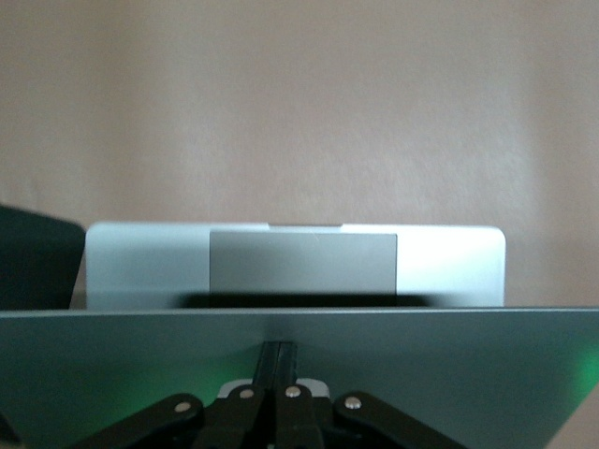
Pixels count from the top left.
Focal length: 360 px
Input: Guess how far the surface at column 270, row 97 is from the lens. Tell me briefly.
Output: I'd say 0.265 metres.
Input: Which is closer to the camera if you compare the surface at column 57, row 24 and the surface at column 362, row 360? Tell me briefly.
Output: The surface at column 362, row 360 is nearer the lens.
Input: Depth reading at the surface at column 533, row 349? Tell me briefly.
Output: 0.163 metres or so.
